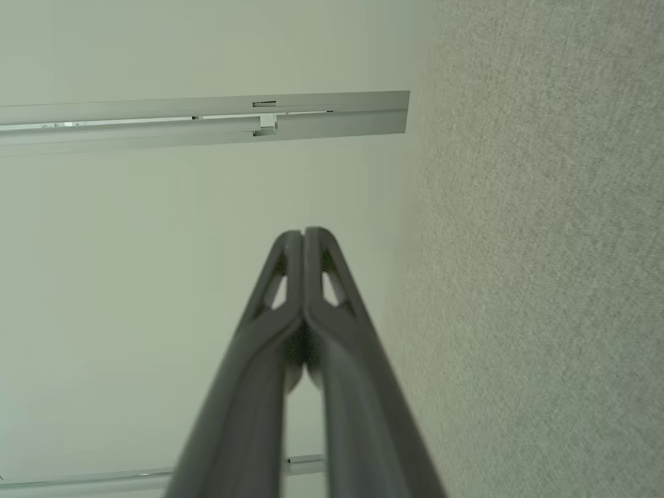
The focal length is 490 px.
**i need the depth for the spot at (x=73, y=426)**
107.3 centimeters.

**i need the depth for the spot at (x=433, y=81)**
35.1 centimeters.

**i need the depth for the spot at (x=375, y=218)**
87.9 centimeters.

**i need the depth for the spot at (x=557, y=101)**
20.7 centimeters.

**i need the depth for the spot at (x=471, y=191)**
29.6 centimeters.

